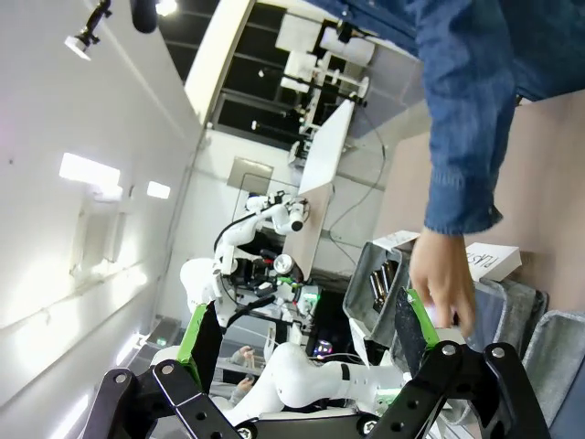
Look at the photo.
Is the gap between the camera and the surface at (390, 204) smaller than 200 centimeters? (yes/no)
Yes.

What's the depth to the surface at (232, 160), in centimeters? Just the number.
602.6

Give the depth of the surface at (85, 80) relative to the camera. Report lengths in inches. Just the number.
74.8

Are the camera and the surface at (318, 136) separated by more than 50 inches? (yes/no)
Yes.

